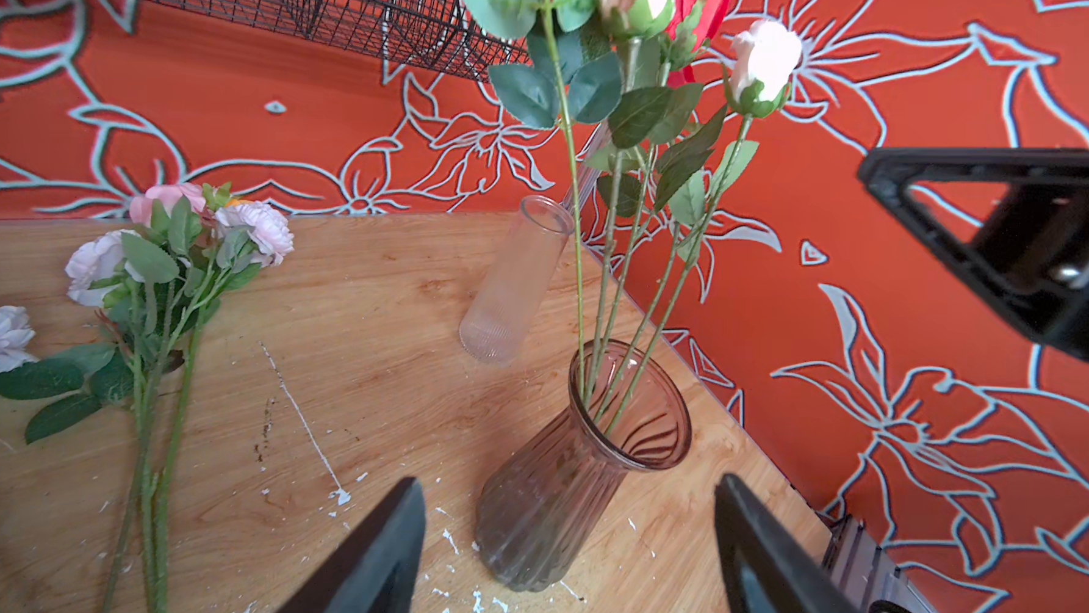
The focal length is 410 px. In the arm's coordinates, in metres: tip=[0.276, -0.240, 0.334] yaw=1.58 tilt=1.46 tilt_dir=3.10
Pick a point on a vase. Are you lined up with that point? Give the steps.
Vase: at (546, 495)
Spot straight below the gripper: below the picture
Gap right in the picture ≈ 0.083 m
Gap up in the picture ≈ 0.118 m
Picture right, in the arm's axes = (cos(yaw), sin(yaw)) = (cos(1.58), sin(1.58)) = (-0.009, 1.000)
Picture up, in the arm's axes = (-sin(yaw), cos(yaw)) = (-1.000, -0.009)
Move = gap right · picture right + gap up · picture up = 0.083 · (-0.009, 1.000) + 0.118 · (-1.000, -0.009) = (-0.119, 0.082) m
New position = tip + move = (0.276, -0.240) + (-0.119, 0.082) = (0.157, -0.158) m
Length of the move = √((-0.119)² + 0.082²) = 0.145 m
Lined up (within 0.02 m)? 0.145 ≥ 0.02, so no
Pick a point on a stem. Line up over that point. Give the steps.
Stem: at (546, 14)
Spot straight below the gripper: below the picture
Gap right in the picture ≈ -0.039 m
Gap up in the picture ≈ 0.189 m
Picture right, in the arm's axes = (cos(yaw), sin(yaw)) = (cos(1.58), sin(1.58)) = (-0.009, 1.000)
Picture up, in the arm's axes = (-sin(yaw), cos(yaw)) = (-1.000, -0.009)
Move = gap right · picture right + gap up · picture up = -0.039 · (-0.009, 1.000) + 0.189 · (-1.000, -0.009) = (-0.189, -0.041) m
New position = tip + move = (0.276, -0.240) + (-0.189, -0.041) = (0.087, -0.281) m
Length of the move = √((-0.189)² + (-0.041)²) = 0.193 m
Already lined up (within 0.02 m)? 0.193 ≥ 0.02, so no
